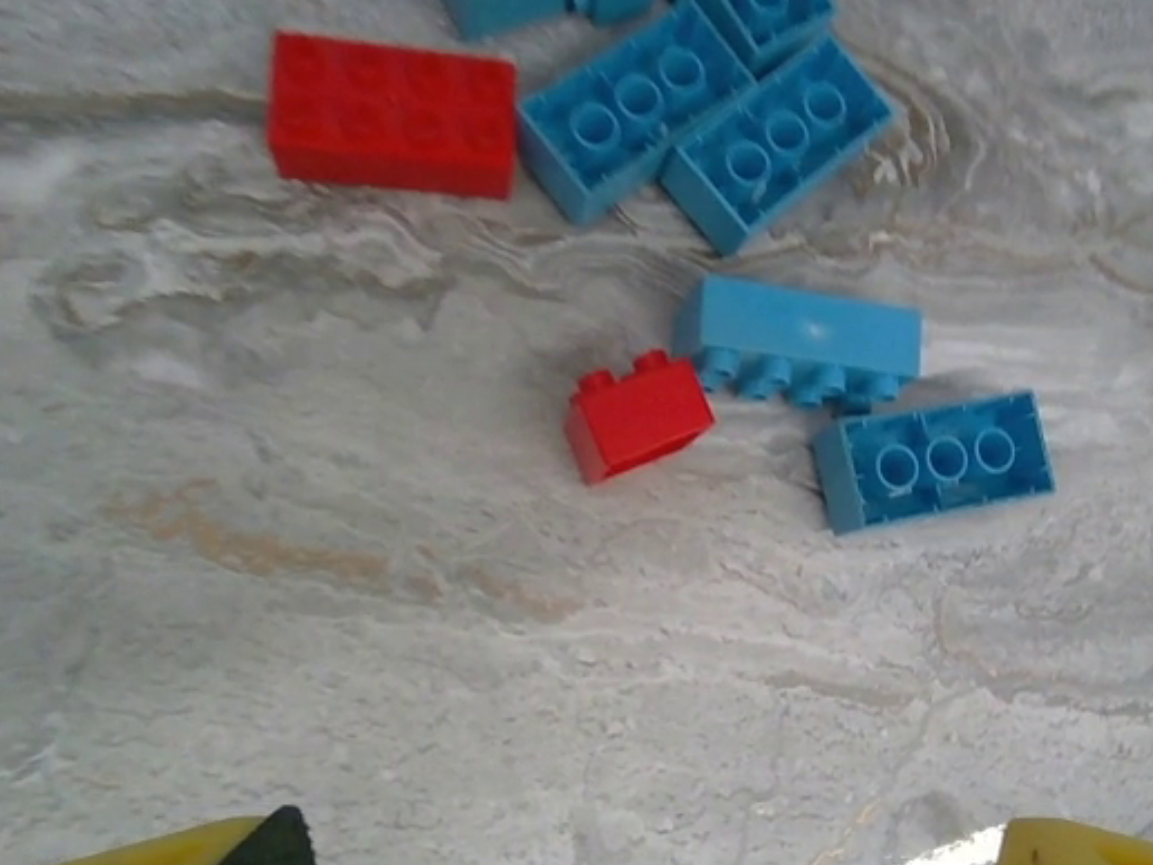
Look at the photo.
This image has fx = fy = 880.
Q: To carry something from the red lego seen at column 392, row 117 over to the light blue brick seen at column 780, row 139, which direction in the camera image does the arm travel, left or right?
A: right
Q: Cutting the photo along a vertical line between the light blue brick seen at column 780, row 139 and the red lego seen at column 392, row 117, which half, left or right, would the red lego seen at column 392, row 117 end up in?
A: left
